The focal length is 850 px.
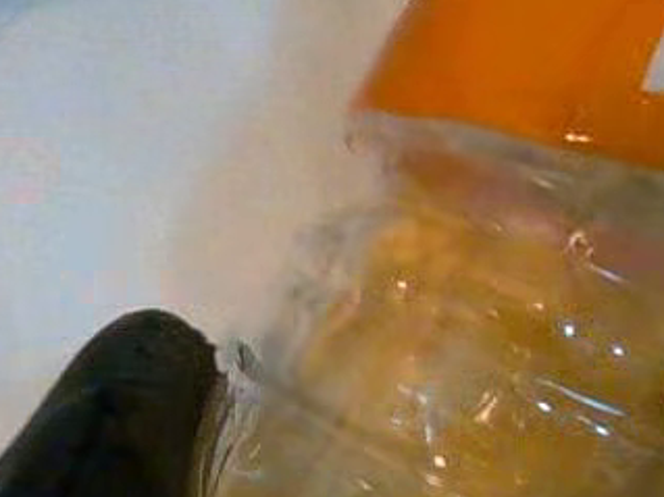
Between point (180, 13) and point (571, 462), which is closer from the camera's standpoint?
point (571, 462)

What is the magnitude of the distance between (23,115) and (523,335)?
98 mm

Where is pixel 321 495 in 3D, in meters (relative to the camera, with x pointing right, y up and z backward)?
(-0.001, -0.024, -0.080)

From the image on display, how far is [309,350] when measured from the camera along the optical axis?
0.085 meters

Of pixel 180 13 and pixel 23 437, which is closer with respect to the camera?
pixel 23 437

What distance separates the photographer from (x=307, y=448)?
0.267 ft

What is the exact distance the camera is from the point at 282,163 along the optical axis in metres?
0.134

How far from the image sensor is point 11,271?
136 mm

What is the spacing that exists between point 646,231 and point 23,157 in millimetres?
102

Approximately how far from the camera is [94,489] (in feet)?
0.228

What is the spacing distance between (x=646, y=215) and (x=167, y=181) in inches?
3.17

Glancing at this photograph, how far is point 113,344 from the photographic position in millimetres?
89

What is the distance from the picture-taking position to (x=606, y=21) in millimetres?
76

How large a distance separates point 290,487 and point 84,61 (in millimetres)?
89

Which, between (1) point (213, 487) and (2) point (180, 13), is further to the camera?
(2) point (180, 13)

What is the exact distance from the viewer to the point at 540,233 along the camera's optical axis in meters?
0.079

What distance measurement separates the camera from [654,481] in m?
0.076

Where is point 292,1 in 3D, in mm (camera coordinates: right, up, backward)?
(-6, 39, -139)

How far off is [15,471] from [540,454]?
0.147 feet

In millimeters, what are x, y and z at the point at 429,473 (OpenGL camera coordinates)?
(9, -21, -77)
